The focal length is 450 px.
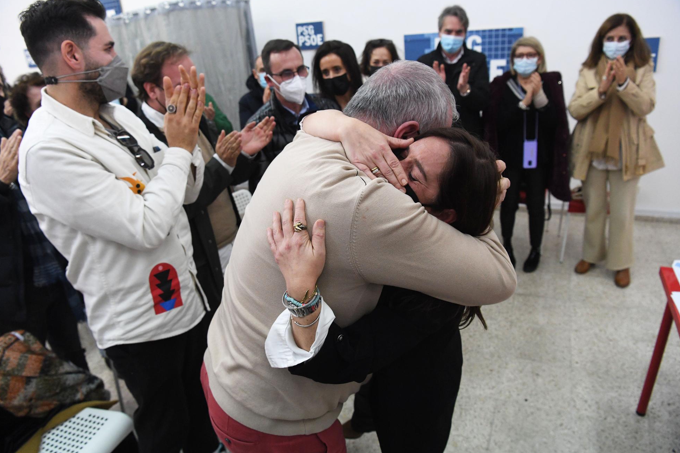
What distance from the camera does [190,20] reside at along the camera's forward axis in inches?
170

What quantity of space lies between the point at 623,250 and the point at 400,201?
299cm

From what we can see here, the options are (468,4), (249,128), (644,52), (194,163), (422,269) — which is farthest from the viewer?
(468,4)

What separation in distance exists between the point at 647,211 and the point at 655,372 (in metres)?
2.79

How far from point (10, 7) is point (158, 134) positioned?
17.6ft

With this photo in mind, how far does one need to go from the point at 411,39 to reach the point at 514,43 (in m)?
1.13

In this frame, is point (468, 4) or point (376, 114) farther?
point (468, 4)

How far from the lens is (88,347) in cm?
294

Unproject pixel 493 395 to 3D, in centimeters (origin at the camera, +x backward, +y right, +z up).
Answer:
(-223, 77, -85)

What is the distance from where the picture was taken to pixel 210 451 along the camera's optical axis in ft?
6.36

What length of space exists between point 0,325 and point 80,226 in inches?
43.4

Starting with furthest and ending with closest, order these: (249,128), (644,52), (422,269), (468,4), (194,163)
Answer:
(468,4) → (644,52) → (249,128) → (194,163) → (422,269)

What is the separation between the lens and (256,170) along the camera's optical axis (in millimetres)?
2285

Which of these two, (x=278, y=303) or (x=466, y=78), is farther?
(x=466, y=78)

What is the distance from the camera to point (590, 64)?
3.04 m

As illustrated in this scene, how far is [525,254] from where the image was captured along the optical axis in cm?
373

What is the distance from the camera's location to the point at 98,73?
4.74 feet

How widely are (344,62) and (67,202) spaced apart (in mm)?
1900

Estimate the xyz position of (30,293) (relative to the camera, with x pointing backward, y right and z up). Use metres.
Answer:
(-2.06, -1.43, -0.31)

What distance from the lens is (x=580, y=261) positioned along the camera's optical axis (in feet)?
11.3

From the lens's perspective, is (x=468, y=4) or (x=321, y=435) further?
(x=468, y=4)

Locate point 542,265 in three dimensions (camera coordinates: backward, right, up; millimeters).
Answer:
(-3531, 1601, -309)

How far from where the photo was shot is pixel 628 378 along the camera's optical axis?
7.45 feet
